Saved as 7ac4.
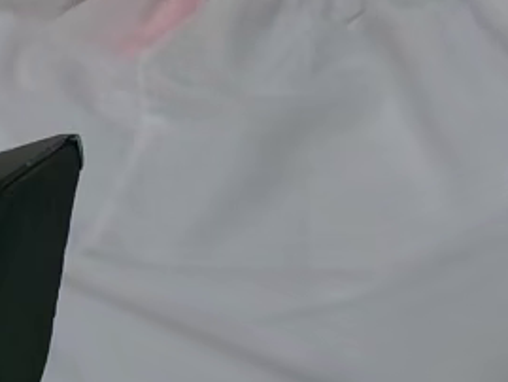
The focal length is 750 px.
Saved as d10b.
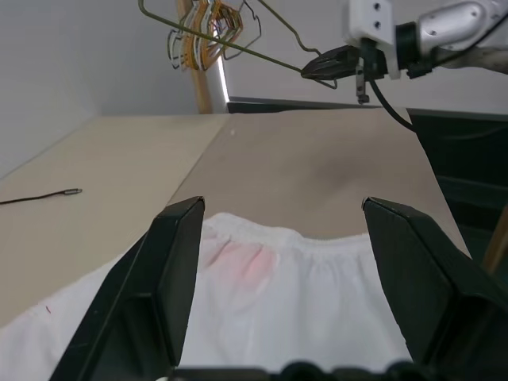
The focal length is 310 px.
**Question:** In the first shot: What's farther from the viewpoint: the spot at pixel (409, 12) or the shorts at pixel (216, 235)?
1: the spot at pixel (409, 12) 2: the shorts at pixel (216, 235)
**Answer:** 1

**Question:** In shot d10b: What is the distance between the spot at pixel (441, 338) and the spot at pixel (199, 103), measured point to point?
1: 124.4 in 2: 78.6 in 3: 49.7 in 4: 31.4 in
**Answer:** 4

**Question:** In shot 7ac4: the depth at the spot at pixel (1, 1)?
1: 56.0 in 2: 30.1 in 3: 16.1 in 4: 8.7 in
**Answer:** 3

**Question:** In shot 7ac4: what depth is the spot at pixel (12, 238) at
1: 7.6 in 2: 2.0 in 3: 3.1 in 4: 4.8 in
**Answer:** 3

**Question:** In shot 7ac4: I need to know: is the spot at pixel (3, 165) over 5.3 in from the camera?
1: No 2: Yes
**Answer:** 1

